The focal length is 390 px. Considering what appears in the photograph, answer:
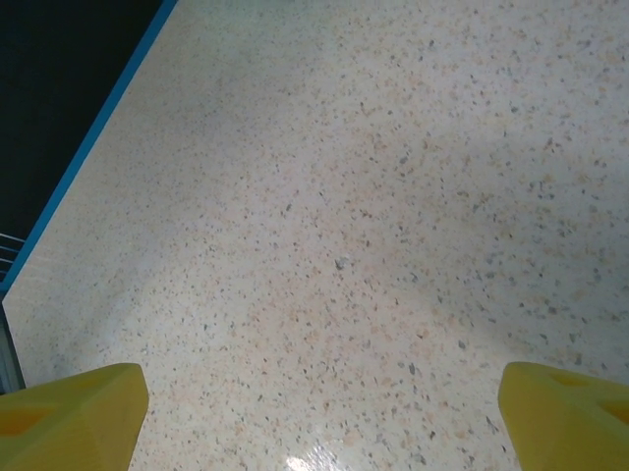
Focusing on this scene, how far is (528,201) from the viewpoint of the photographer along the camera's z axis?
0.595 ft

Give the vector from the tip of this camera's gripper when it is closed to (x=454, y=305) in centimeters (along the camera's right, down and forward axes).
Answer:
(6.5, -0.3, 9.1)

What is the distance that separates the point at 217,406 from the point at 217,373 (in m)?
0.021

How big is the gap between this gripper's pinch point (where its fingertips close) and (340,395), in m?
0.119

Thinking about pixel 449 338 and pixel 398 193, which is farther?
pixel 398 193

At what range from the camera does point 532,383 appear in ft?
0.262

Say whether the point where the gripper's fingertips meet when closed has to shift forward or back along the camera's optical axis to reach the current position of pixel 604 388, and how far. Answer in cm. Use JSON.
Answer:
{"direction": "back", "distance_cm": 1.9}

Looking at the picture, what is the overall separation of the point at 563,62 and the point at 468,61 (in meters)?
0.051

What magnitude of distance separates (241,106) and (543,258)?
27.6 centimetres

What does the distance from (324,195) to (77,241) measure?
0.347 metres

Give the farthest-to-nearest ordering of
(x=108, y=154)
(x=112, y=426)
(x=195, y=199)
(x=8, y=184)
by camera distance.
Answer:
(x=8, y=184), (x=108, y=154), (x=195, y=199), (x=112, y=426)

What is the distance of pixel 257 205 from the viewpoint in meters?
0.288

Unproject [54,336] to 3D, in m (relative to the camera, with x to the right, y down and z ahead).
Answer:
(-0.276, 0.102, 0.402)

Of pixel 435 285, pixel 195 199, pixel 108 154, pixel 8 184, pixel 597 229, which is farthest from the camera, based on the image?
pixel 8 184

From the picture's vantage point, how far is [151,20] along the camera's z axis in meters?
0.581

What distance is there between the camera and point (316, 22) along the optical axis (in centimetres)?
32.4

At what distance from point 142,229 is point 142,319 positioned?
3.70 inches

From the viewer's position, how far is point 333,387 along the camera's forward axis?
205 millimetres

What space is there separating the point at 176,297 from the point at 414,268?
7.71 inches

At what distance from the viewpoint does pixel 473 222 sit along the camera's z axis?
193mm

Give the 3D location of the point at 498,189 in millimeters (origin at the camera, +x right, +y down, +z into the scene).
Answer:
(91, -25, 191)

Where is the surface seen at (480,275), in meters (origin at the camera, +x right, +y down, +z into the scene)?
(0.078, 0.017, 0.182)

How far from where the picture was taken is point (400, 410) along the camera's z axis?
0.596 ft

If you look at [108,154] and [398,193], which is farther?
[108,154]

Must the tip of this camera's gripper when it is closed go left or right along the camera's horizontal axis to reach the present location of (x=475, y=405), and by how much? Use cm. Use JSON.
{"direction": "right", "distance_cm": 6.7}

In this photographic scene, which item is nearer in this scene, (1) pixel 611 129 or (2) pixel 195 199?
(1) pixel 611 129

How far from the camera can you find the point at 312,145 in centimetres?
27.7
